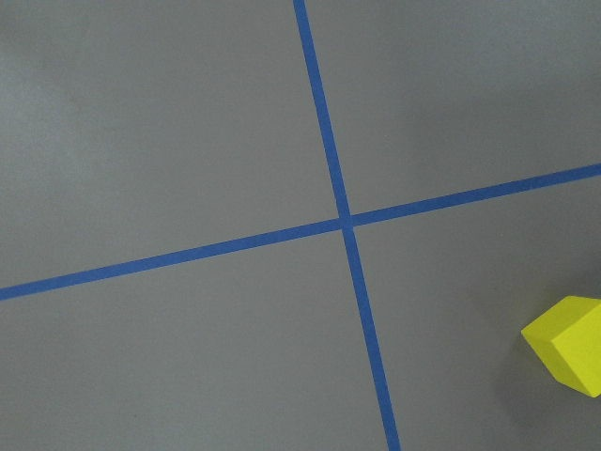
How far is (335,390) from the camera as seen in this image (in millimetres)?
368

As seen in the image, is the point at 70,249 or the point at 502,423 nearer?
the point at 502,423

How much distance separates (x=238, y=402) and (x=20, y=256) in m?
0.234

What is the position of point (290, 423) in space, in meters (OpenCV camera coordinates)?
(-0.008, 0.165, 0.368)

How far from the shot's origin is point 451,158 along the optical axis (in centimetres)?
37.9

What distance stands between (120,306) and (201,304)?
71 millimetres

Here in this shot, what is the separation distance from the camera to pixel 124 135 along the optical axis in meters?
0.392

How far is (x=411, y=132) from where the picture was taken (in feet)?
1.253

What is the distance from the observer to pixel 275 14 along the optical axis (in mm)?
395

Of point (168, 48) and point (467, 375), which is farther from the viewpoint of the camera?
point (168, 48)

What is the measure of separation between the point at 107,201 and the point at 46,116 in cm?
9.9

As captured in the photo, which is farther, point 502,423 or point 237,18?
point 237,18

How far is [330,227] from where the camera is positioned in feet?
1.244

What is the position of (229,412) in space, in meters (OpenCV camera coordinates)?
(-0.060, 0.158, 0.371)

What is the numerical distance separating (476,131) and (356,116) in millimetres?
105

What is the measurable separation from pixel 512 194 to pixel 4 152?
1.490 ft

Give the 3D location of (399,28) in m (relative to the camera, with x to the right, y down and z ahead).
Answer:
(0.088, -0.178, 0.389)

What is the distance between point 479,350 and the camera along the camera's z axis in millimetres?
366

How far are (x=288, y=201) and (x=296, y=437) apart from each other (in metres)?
0.200

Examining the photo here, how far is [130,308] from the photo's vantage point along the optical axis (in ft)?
1.248

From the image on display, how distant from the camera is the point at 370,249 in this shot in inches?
14.80
